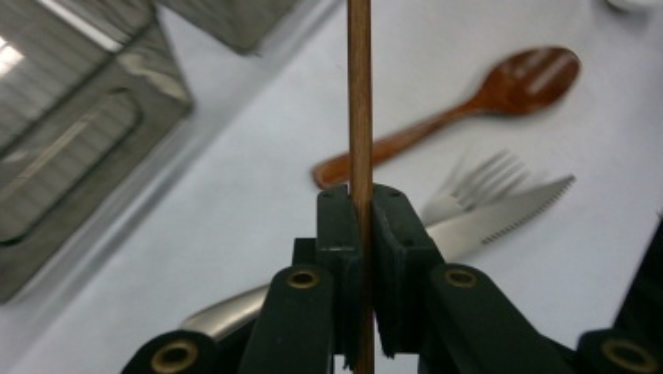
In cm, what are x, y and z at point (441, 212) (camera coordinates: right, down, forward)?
(6.3, 1.4, 22.3)

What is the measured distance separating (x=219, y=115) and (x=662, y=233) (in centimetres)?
31.5

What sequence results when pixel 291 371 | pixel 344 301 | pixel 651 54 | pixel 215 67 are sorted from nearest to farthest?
1. pixel 291 371
2. pixel 344 301
3. pixel 215 67
4. pixel 651 54

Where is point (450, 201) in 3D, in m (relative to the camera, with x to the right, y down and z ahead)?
(0.069, 0.008, 0.226)

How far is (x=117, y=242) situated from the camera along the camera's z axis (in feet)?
0.667

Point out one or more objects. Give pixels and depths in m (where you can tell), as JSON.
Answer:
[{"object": "fork", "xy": [475, 176], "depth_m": 0.233}, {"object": "thin wooden chopstick", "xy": [359, 83]}]

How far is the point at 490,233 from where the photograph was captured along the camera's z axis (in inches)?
8.13

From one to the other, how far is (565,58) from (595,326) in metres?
0.159

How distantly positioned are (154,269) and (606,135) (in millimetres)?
284

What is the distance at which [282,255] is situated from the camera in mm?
209

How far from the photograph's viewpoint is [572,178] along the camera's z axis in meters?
0.220

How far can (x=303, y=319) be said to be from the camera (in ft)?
0.199

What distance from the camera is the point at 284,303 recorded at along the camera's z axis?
0.212ft

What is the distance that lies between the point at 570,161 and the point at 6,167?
28.7cm

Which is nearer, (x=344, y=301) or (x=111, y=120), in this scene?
(x=344, y=301)

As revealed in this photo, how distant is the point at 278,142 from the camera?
23.0 cm

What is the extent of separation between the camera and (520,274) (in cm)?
21.7

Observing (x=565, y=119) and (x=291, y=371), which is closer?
(x=291, y=371)
